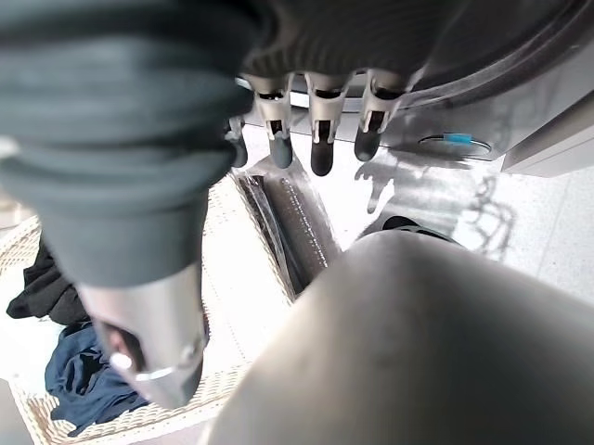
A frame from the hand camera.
The point at 586,284 is at a depth of 498mm.
The range from the camera to the point at 113,423 is 428mm.
Looking through the camera, the point at 543,251 is about 514mm away.
Ranking the point at 95,211 and the point at 223,184 by depth, the farther comes out as the point at 223,184.
Looking through the camera, the point at 395,263 is about 158mm away.
